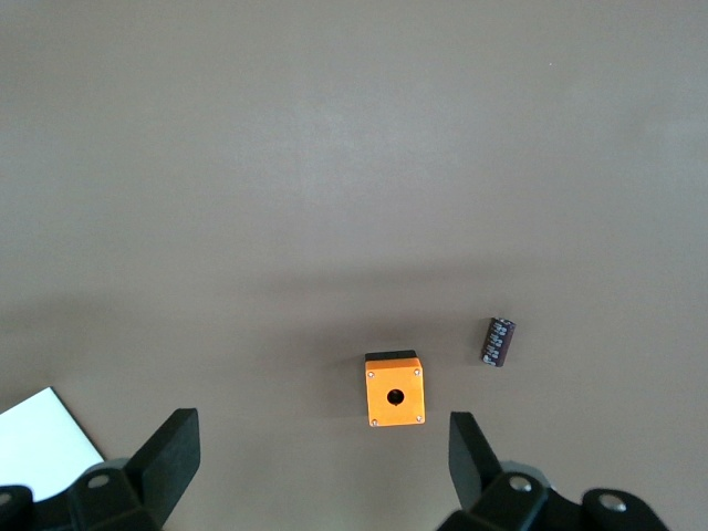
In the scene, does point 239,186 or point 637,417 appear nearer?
point 239,186

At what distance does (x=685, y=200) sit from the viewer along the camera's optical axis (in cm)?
56.3

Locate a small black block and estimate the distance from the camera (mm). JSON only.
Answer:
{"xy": [498, 342], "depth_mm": 571}

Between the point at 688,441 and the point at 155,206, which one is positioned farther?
the point at 688,441

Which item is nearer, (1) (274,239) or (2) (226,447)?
(1) (274,239)

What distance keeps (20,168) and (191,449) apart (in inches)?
23.74

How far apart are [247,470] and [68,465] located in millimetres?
237

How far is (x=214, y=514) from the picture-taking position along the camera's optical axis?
64.1 centimetres

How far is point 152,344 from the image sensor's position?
600mm

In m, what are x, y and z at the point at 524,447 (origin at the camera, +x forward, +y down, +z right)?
(0.620, 0.263, 0.245)

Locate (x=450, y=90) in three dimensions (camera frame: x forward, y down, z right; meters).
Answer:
(0.544, -0.226, 0.120)

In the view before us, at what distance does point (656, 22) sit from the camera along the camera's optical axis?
529mm

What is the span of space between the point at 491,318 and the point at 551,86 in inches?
12.23

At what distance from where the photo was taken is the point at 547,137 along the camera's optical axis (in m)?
0.552

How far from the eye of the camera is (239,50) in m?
0.538

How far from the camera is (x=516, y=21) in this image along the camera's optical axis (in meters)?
0.530

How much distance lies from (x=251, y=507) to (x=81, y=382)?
12.18 inches

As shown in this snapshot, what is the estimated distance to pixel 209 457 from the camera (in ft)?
2.056
